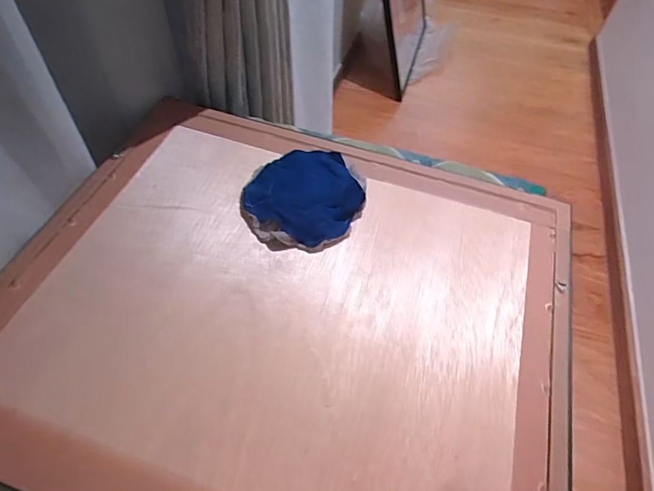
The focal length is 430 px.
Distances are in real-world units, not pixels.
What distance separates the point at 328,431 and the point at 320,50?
38.49 inches

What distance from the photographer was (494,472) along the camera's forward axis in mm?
390

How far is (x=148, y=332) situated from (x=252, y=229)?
0.165 m

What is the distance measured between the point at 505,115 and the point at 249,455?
6.472 feet

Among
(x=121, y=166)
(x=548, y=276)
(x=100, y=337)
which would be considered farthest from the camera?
(x=121, y=166)

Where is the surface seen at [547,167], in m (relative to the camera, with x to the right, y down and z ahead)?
(0.928, -0.327, 1.829)

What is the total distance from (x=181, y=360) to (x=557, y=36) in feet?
8.895

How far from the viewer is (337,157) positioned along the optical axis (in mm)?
594

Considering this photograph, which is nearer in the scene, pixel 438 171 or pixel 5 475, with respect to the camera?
pixel 5 475

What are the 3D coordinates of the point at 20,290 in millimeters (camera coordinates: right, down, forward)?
(-330, 49, 467)

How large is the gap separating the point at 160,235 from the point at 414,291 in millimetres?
308

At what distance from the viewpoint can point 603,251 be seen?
153.6 cm

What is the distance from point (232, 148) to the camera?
0.611 metres

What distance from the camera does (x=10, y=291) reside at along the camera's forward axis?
1.523 feet

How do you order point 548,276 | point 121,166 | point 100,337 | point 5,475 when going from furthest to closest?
point 121,166 → point 548,276 → point 100,337 → point 5,475

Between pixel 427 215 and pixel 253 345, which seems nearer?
pixel 253 345

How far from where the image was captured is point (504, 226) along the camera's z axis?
0.565 meters

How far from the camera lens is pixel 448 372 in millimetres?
449

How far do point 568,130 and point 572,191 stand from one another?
0.343 meters

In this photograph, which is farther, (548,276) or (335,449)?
(548,276)

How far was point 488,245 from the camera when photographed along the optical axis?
21.26 inches

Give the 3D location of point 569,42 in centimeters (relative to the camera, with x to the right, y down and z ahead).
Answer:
(129.8, -108.6, 232.4)

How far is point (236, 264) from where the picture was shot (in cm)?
50.3
